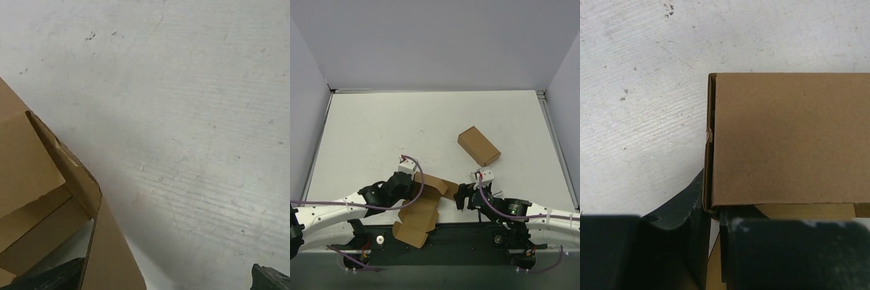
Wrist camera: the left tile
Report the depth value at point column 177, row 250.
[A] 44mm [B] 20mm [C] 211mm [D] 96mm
[C] 211mm
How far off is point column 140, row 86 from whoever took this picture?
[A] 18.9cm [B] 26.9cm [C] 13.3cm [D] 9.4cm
[B] 26.9cm
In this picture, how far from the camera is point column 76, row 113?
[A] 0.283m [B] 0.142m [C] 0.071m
[A] 0.283m
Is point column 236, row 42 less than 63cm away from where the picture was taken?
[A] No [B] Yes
[B] Yes
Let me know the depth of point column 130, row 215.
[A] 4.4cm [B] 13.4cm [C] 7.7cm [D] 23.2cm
[D] 23.2cm
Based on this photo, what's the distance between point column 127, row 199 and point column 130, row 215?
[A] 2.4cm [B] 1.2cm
[B] 1.2cm
